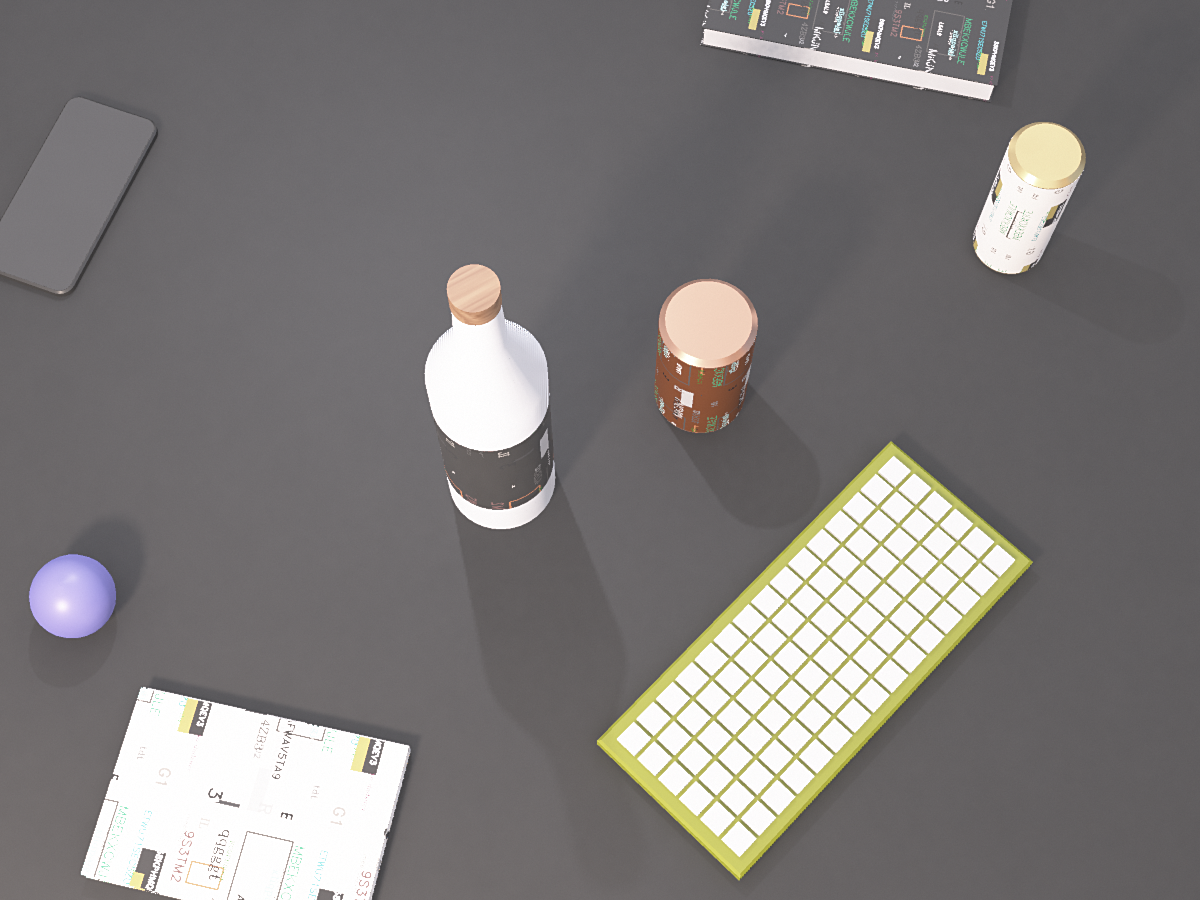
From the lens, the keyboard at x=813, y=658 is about 4 feet away.
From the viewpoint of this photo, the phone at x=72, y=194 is 4 feet away.
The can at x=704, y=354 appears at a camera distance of 4 feet.
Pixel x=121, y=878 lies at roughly 4 feet from the camera.
